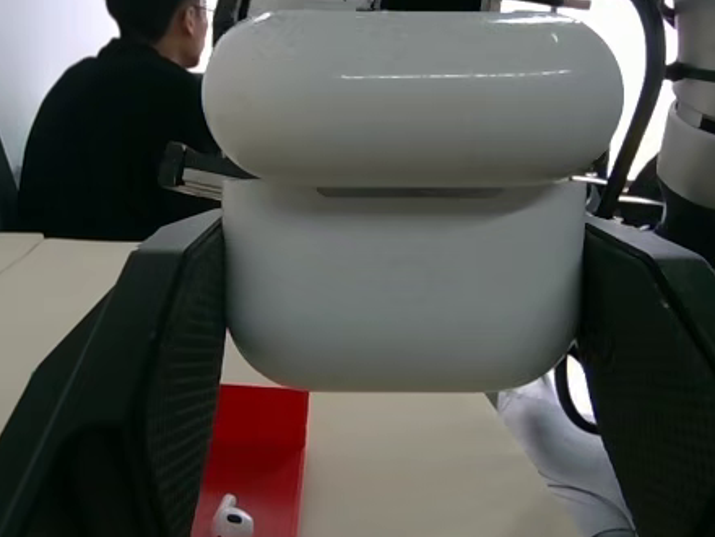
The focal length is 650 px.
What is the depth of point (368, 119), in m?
0.07
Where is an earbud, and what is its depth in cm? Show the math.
Pixel: (231, 524)
Edges: (212, 519), (253, 524)
Apparent span = √((253 − 212)² + (524 − 519)²) = 41 px
Actual span ≈ 1.8 cm
Depth = focal length × actual span / apparent span = 650 × 1.8 / 41 = 28.5 cm
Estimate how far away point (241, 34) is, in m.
0.08
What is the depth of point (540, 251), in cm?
8.5
